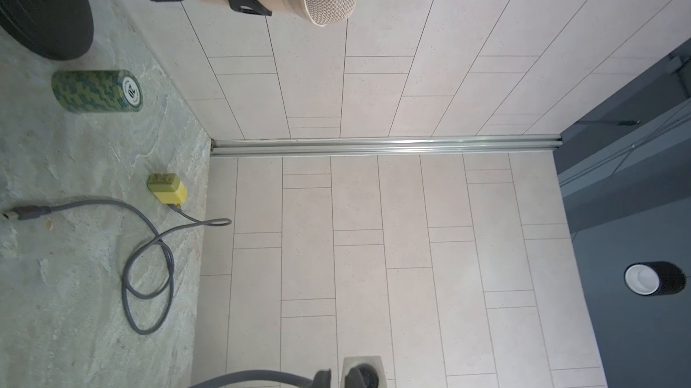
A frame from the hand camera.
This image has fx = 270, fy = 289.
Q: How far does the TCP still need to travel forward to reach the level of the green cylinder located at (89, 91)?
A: 240 mm
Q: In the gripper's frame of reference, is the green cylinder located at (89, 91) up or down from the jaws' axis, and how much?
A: up 76 mm
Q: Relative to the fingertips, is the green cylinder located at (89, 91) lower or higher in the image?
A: higher
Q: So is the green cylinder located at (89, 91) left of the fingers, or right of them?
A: left
